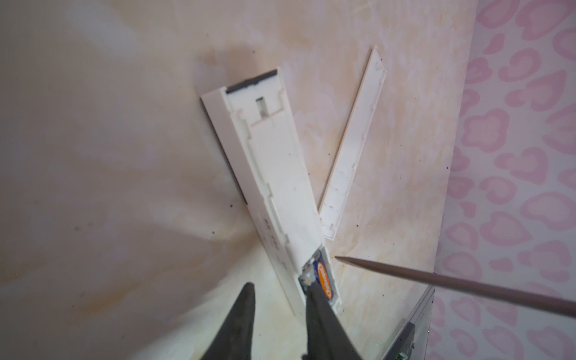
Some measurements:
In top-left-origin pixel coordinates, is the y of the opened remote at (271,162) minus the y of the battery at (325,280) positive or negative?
Negative
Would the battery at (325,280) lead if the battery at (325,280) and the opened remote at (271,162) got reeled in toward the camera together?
No
